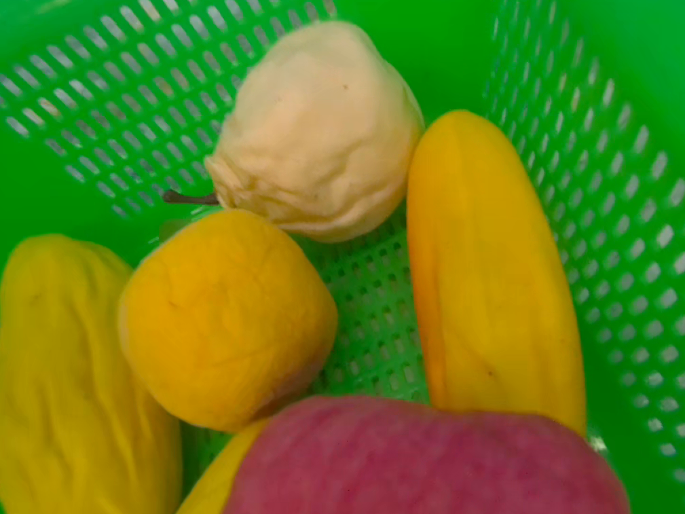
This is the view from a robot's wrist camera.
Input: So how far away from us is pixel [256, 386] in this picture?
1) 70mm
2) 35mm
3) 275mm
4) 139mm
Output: 4
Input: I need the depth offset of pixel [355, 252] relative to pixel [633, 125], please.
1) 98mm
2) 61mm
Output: 1
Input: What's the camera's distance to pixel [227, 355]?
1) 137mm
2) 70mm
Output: 1
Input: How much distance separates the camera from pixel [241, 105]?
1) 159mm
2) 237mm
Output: 1
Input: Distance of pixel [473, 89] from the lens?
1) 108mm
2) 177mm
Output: 2
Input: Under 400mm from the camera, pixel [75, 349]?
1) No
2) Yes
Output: 2
